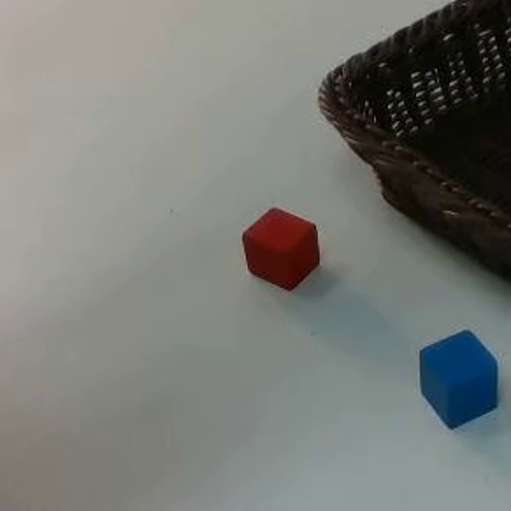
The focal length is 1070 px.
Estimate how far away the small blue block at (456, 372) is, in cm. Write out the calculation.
Physical span ≈ 3.9 cm
Edges: (442, 341), (477, 416)
Span in the image = √((477 − 442)² + (416 − 341)²) = 83 px
Depth = focal length × physical span ÷ span in the image = 1070 × 3.9 ÷ 83 = 50.3 cm
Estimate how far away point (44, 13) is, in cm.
78.8
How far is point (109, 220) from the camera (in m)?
0.63
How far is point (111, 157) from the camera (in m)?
0.67
